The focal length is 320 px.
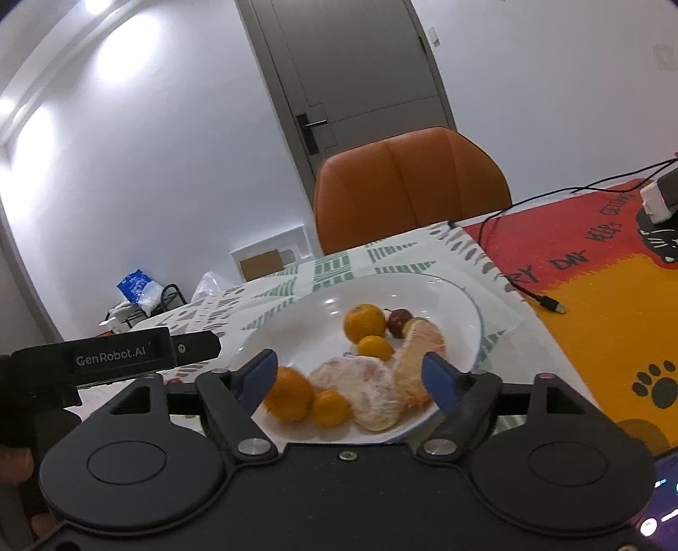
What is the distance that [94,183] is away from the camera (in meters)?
1.548

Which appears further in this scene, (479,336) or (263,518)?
(479,336)

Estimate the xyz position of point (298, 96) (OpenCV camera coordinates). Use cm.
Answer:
(-26.5, -97.1, 145.9)

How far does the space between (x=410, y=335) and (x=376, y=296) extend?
99 mm

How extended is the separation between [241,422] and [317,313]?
9.96 inches

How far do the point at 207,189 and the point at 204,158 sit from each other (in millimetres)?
185

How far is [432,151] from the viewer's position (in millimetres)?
733

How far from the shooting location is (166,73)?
1331 millimetres

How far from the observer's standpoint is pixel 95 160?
4.883 feet

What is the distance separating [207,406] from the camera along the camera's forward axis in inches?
2.79

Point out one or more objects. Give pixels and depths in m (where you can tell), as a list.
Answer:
- black cable [547, 303]
- white plate [305, 326]: 0.311 m
- dark red fruit [399, 318]: 0.269 m
- small kumquat [375, 347]: 0.246 m

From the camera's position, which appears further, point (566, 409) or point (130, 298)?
point (130, 298)

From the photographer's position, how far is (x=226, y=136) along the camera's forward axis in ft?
4.998

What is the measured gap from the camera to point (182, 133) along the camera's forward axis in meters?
1.493

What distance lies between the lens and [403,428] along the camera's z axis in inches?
6.50

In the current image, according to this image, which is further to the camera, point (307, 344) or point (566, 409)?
point (307, 344)

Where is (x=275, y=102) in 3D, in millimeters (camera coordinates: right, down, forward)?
(-387, -944, 1466)

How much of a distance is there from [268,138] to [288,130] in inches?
4.64
